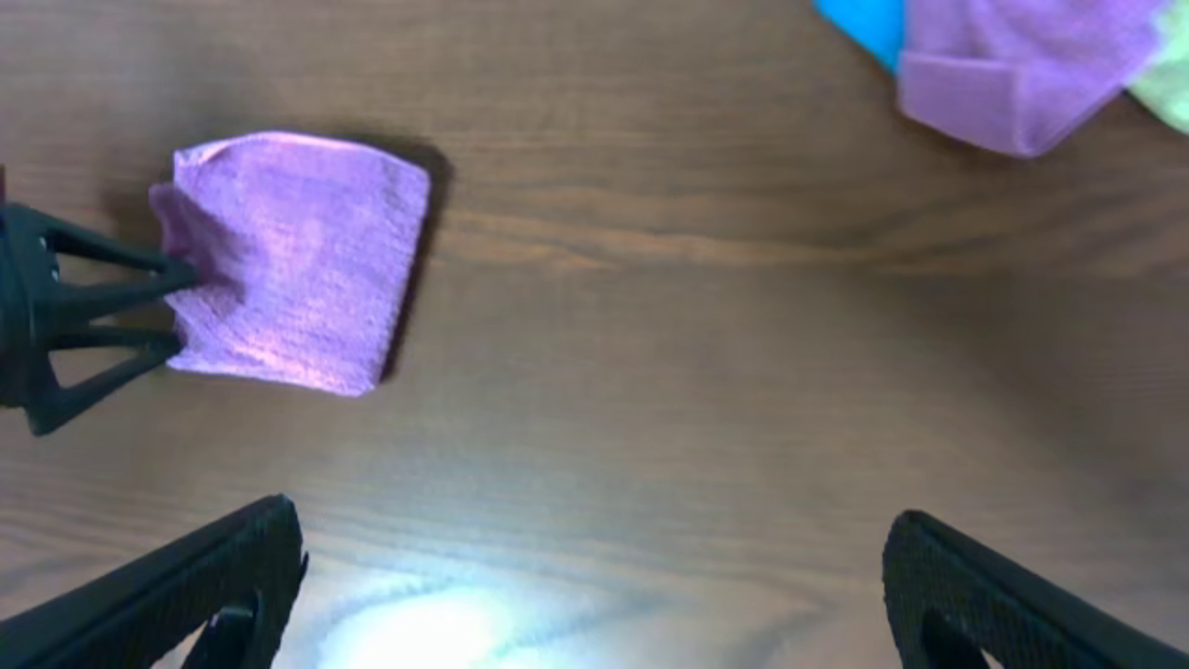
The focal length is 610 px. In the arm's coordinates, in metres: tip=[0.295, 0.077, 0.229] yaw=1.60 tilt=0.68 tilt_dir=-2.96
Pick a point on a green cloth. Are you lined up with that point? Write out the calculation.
Green cloth: at (1158, 86)
Spot straight below the gripper: (644, 505)
Error right in the image: about 0.273 m
Error up in the image: about 0.216 m
Image right, in the arm's axes = (cos(yaw), sin(yaw)) = (cos(1.60), sin(1.60)) = (-0.029, 1.000)
Image up, in the arm's axes = (-sin(yaw), cos(yaw)) = (-1.000, -0.029)
Move = error right * image right + error up * image up = 0.273 * (-0.029, 1.000) + 0.216 * (-1.000, -0.029) = (-0.224, 0.267) m
Target = tip + move = (0.295, 0.077) + (-0.224, 0.267) = (0.071, 0.344) m
Distance to move = sqrt((-0.224)^2 + 0.267^2) = 0.349 m
Lined up (within 0.02 m)? 0.349 >= 0.02, so no
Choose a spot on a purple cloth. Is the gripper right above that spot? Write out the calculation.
Purple cloth: at (290, 210)
Spot straight below the gripper: (644, 505)
Error right in the image: about -0.199 m
Error up in the image: about 0.160 m
Image right, in the arm's axes = (cos(yaw), sin(yaw)) = (cos(1.60), sin(1.60)) = (-0.029, 1.000)
Image up, in the arm's axes = (-sin(yaw), cos(yaw)) = (-1.000, -0.029)
Move = error right * image right + error up * image up = -0.199 * (-0.029, 1.000) + 0.160 * (-1.000, -0.029) = (-0.154, -0.204) m
Target = tip + move = (0.295, 0.077) + (-0.154, -0.204) = (0.141, -0.127) m
Distance to move = sqrt((-0.154)^2 + (-0.204)^2) = 0.256 m
Lined up (within 0.02 m)? 0.256 >= 0.02, so no
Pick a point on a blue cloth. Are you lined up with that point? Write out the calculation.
Blue cloth: at (881, 28)
Spot straight below the gripper: (644, 505)
Error right in the image: about 0.145 m
Error up in the image: about 0.277 m
Image right, in the arm's axes = (cos(yaw), sin(yaw)) = (cos(1.60), sin(1.60)) = (-0.029, 1.000)
Image up, in the arm's axes = (-sin(yaw), cos(yaw)) = (-1.000, -0.029)
Move = error right * image right + error up * image up = 0.145 * (-0.029, 1.000) + 0.277 * (-1.000, -0.029) = (-0.281, 0.137) m
Target = tip + move = (0.295, 0.077) + (-0.281, 0.137) = (0.014, 0.214) m
Distance to move = sqrt((-0.281)^2 + 0.137^2) = 0.313 m
Lined up (within 0.02 m)? 0.313 >= 0.02, so no
